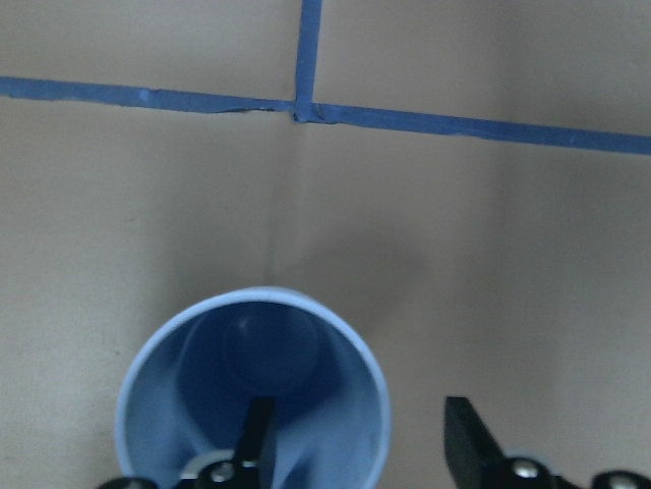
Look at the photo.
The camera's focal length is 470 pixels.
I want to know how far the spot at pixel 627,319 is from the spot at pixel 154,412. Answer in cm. 23.7 cm
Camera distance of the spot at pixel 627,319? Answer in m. Maybe 0.250 m.
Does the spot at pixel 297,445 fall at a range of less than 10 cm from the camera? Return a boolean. false
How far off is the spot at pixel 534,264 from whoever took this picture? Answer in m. Depth: 0.246 m.
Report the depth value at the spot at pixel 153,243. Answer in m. Approximately 0.233 m.
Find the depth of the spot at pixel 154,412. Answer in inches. Close to 5.7 in.
